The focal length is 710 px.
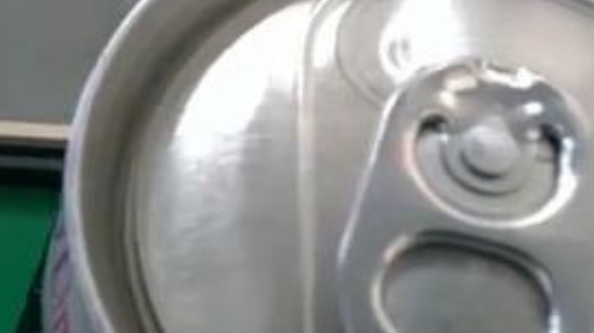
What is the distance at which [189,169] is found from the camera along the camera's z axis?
7.5 cm

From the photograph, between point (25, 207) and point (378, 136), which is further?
point (25, 207)

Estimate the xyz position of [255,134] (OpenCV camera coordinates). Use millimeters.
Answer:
(-5, -3, 77)

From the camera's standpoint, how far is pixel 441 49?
8.2 cm

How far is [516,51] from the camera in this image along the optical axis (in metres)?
0.08

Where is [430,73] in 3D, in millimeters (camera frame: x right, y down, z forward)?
(15, -10, 79)

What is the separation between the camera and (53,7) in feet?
5.80

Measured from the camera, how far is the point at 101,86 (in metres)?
0.07

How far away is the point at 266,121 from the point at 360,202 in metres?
0.01

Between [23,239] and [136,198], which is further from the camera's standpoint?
[23,239]

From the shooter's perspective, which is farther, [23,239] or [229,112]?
[23,239]

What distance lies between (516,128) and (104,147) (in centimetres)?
4.3

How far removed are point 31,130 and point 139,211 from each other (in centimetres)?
33.4

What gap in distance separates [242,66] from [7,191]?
322 millimetres

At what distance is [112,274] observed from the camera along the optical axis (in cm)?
6.6

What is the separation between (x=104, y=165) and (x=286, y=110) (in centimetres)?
2.0

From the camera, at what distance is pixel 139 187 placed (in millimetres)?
73

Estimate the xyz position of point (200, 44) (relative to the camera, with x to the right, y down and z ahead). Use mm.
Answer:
(-11, -14, 84)

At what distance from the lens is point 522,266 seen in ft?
0.22

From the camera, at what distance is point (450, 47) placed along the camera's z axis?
0.08 m

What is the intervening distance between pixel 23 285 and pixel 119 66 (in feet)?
0.97
